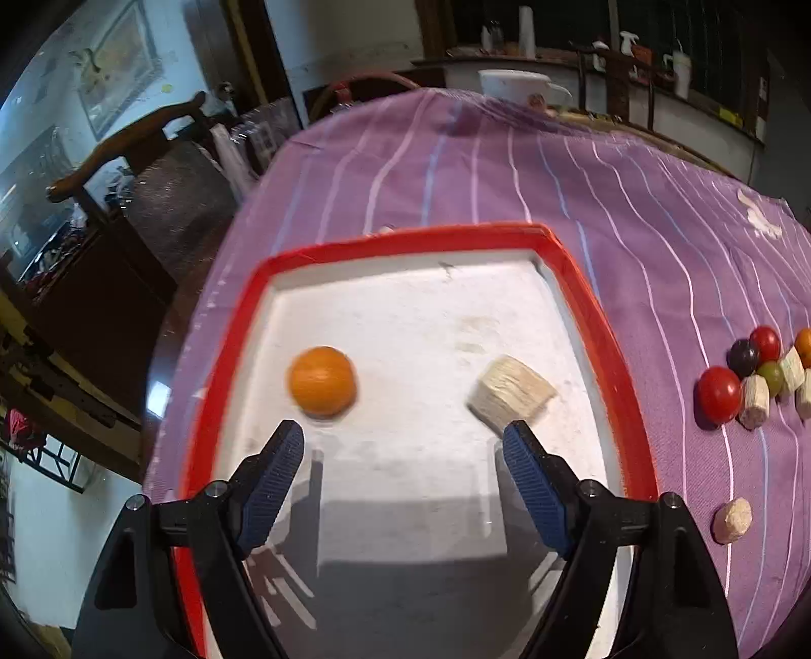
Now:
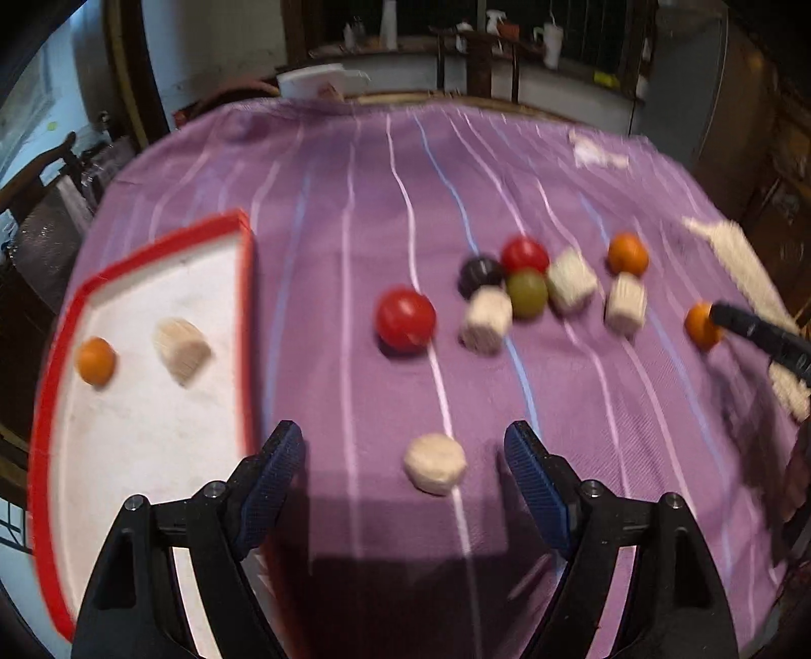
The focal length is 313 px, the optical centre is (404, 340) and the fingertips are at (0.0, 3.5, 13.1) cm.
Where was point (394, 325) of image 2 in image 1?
[721, 404]
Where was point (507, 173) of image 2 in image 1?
[728, 242]
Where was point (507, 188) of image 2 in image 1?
[733, 261]
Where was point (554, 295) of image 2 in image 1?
[784, 386]
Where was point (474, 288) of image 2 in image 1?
[747, 372]
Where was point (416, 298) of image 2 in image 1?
[734, 381]
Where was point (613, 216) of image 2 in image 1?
[793, 304]
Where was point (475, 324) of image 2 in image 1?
[757, 408]
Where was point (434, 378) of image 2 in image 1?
[726, 450]
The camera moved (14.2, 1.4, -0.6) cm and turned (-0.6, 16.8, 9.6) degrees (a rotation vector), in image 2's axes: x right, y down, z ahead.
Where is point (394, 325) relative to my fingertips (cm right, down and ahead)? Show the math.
In image 1: (721, 404)
Lens distortion: too large to triangulate
Depth ≈ 14.3 cm
Right of the camera = (x − centre x) × depth / focal length = (394 − 404) × 14.3 / 313 = -0.5 cm
Down from the camera = (y − centre y) × depth / focal length = (325 − 340) × 14.3 / 313 = -0.7 cm
Offset = (right, down, depth) − fingertips = (-0.5, -0.7, 14.3) − (0.0, 3.5, 13.1) = (-0.5, -4.2, 1.2) cm
If I closed now, would that point be between the fingertips? no
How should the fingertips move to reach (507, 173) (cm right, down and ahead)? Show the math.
In image 1: (728, 242)
Lens distortion: too large to triangulate
Depth ≈ 25.2 cm
Right of the camera ≈ 9.7 cm
Down from the camera ≈ -15.7 cm
Offset = (right, down, depth) − fingertips = (9.7, -15.7, 25.2) − (0.0, 3.5, 13.1) = (9.7, -19.2, 12.1) cm
If I closed now, would that point be between the fingertips? no
